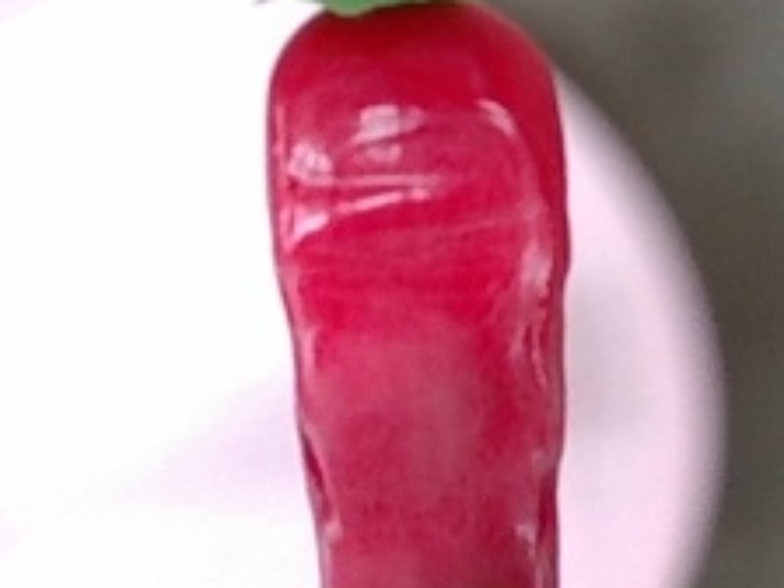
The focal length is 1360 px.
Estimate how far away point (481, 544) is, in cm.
13.5
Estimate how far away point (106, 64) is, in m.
0.263
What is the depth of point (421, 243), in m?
0.126
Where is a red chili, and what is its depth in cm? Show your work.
Position in the image: (418, 162)
Edges: (298, 406), (560, 390)
Size in pixels = √((560 - 298)² + (406 - 390)²) = 262 px
True size ≈ 2.6 cm
Depth = focal length · true size / size in pixels = 1360 · 2.6 / 262 = 13.5 cm
